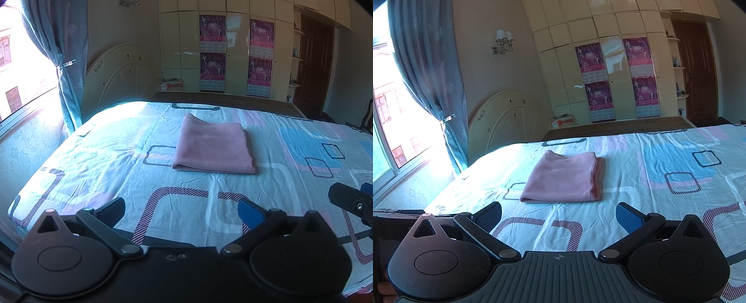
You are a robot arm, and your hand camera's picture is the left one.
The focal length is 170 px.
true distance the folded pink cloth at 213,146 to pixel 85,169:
42 cm
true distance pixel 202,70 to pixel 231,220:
262 cm
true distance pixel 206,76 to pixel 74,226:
282 cm
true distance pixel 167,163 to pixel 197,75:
243 cm
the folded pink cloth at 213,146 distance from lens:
54 cm
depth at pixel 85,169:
50 cm
